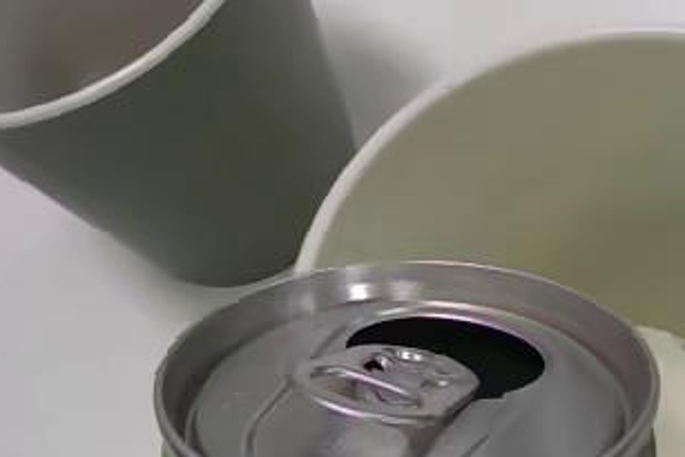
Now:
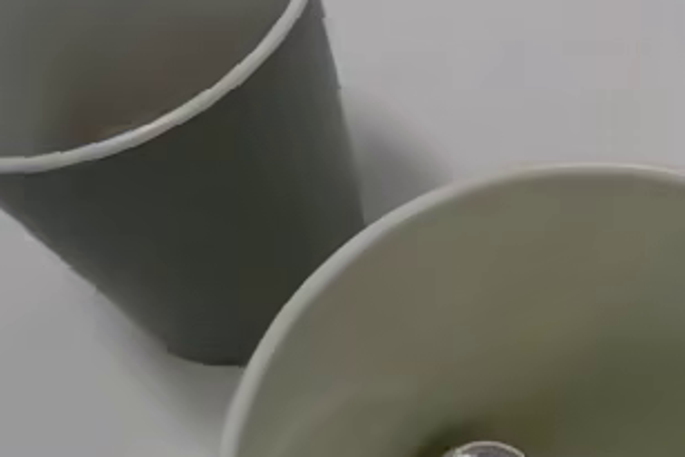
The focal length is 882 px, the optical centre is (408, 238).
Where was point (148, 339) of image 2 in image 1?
[156, 270]
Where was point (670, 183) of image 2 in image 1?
[668, 42]
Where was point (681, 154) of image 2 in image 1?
[650, 10]
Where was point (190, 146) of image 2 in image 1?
[184, 72]
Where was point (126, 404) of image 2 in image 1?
[147, 335]
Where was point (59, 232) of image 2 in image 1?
[63, 178]
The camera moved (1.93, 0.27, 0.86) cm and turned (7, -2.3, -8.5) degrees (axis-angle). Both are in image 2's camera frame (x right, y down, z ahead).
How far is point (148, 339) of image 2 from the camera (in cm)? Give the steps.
Match in image 1: (156, 270)
Lens distortion: small
With the camera's turn undone = (156, 270) rotated by (-7, 2.3, 8.5) degrees = (182, 342)
Shift in x = 182 − 148 = 34 px
Pixels from centre = 182 − 408 = -226 px
Depth = (focal length × move right − pixels from centre × move ahead) ÷ shift = (882 × 1.93 − (-226) × 0.86) ÷ 34 = (1702.26 − (-194.36)) ÷ 34 = 1896.62 ÷ 34 = 55.8 cm
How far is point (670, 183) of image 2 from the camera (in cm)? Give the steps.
Match in image 1: (668, 42)
Lens distortion: small
With the camera's turn undone = (668, 42) rotated by (-7, 2.3, 8.5) degrees = (720, 193)
Shift in x = 720 − 670 = 50 px
Pixels from centre = 720 − 408 = 312 px
Depth = (focal length × move right − pixels from centre × move ahead) ÷ shift = (882 × 1.93 − 312 × 0.86) ÷ 50 = (1702.26 − 268.32) ÷ 50 = 1433.94 ÷ 50 = 28.7 cm
